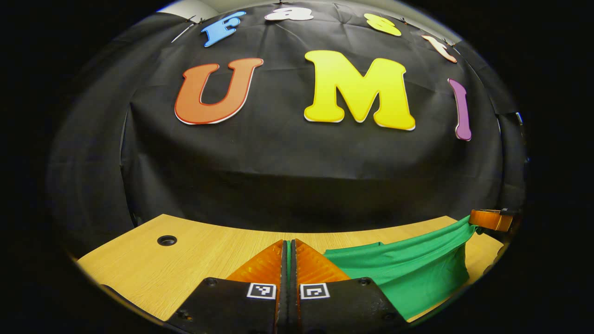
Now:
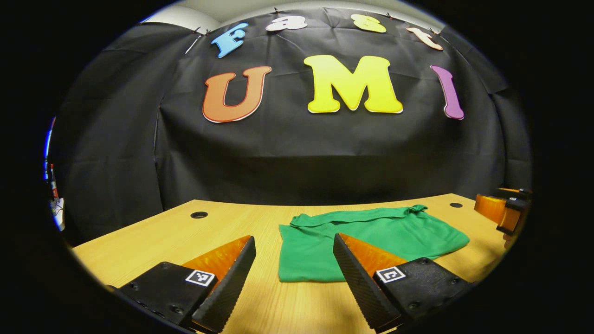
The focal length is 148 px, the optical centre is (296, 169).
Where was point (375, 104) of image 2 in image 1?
[385, 117]
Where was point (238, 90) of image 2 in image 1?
[220, 85]
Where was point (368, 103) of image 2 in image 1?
[378, 115]
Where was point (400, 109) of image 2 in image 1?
[412, 126]
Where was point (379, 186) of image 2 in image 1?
[377, 212]
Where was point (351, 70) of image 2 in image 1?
[362, 73]
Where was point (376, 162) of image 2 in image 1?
[377, 187]
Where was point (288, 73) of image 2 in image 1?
[284, 69]
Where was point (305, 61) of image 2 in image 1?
[306, 55]
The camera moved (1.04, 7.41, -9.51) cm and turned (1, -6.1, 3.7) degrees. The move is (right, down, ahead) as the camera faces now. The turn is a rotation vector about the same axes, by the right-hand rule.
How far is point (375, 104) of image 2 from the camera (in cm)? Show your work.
Same point in image 1: (385, 117)
Lens distortion: too large to triangulate
Depth by eye ≈ 42.2 cm
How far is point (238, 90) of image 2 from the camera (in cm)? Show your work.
Same point in image 1: (220, 85)
Lens distortion: too large to triangulate
Depth by eye ≈ 48.4 cm
